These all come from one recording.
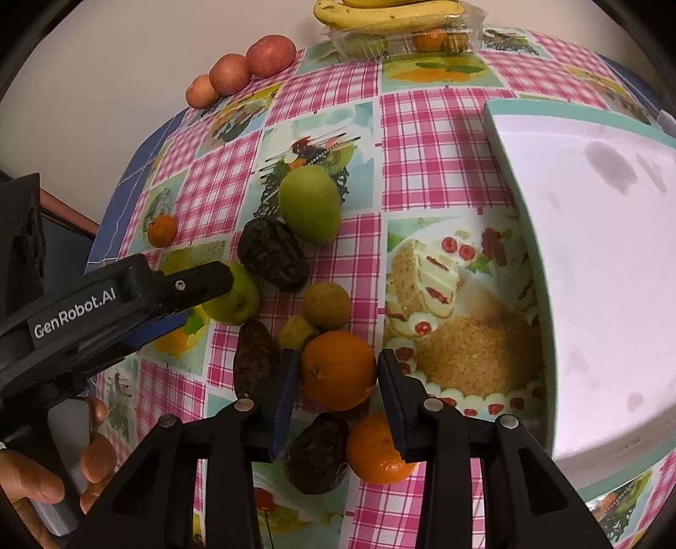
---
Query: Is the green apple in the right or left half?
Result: left
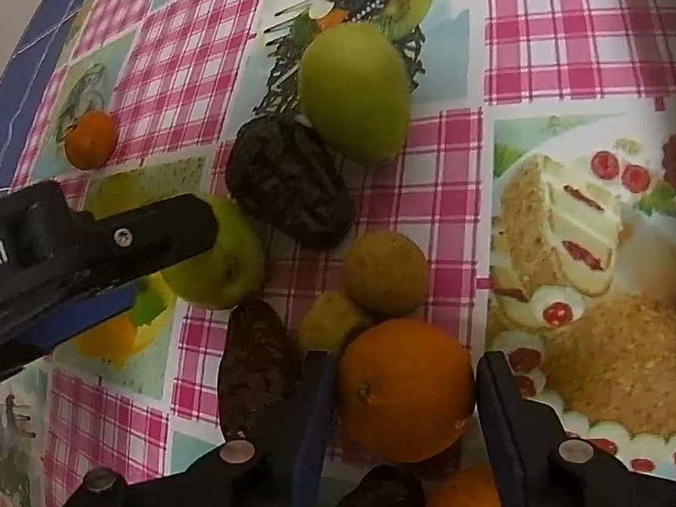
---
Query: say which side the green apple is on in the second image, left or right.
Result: left
